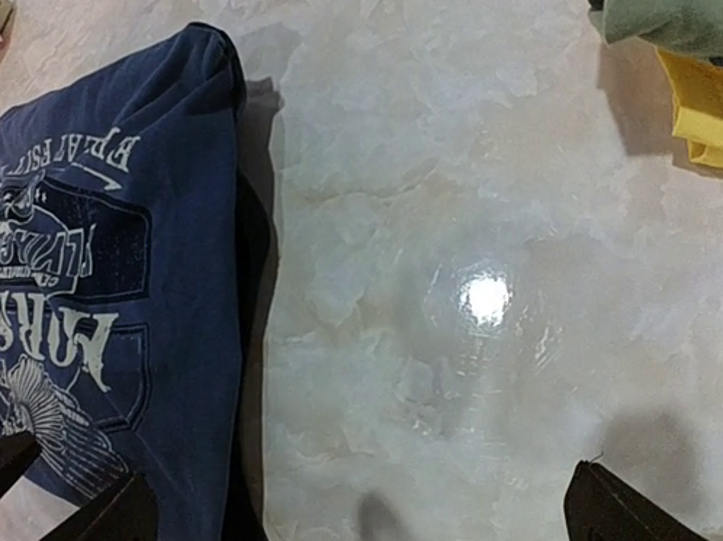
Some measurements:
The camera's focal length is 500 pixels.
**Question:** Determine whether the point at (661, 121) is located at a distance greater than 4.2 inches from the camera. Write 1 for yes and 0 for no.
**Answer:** 1

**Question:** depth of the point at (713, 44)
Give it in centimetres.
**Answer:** approximately 10.4 centimetres

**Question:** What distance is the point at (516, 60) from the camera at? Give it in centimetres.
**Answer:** approximately 19.5 centimetres

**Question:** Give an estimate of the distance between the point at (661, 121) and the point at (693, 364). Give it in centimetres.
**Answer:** approximately 9.4 centimetres

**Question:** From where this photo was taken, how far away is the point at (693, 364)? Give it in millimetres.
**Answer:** approximately 146 millimetres

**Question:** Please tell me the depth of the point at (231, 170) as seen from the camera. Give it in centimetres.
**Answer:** approximately 20.2 centimetres

